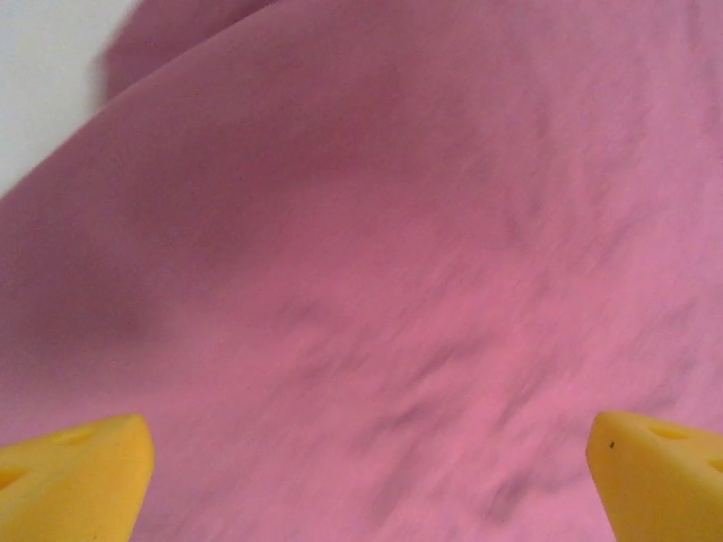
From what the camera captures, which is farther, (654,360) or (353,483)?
(654,360)

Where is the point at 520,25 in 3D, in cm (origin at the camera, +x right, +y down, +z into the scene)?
(5.8, -8.9, 16.0)

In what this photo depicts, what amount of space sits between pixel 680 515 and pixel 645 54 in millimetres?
180

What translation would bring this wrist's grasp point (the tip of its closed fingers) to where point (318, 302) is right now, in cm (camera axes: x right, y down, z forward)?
(-1.6, -2.4, 5.4)

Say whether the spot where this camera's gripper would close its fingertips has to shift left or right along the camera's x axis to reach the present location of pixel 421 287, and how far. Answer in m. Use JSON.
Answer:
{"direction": "right", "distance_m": 0.020}

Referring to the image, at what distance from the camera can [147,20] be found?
0.124 m

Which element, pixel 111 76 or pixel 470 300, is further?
pixel 470 300

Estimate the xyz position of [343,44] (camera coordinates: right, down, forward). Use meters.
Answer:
(-0.006, -0.072, 0.142)

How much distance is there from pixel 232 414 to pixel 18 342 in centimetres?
6.3

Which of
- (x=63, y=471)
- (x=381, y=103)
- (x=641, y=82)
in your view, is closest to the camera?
(x=63, y=471)

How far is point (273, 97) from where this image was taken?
0.449ft

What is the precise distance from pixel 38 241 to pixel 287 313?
0.072m

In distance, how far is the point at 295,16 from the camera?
0.447 ft

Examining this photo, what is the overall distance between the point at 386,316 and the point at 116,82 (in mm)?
108

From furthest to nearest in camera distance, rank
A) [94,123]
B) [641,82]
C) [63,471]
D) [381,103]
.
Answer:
1. [641,82]
2. [381,103]
3. [94,123]
4. [63,471]

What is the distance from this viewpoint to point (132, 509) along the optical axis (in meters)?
0.088

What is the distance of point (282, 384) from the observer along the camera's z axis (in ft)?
0.480

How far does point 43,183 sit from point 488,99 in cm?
14.3

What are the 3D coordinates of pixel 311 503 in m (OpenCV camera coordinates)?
(-0.018, 0.081, 0.153)

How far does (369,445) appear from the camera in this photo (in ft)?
0.519

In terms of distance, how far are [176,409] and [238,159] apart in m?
0.079

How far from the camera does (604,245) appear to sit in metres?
0.182

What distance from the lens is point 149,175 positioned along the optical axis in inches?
5.05

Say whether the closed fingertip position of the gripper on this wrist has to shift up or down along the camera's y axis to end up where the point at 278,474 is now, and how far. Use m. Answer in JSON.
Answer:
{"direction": "down", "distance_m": 0.034}

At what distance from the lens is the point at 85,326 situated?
127 mm

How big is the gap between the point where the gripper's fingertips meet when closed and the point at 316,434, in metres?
0.064

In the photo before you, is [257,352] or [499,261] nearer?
[257,352]
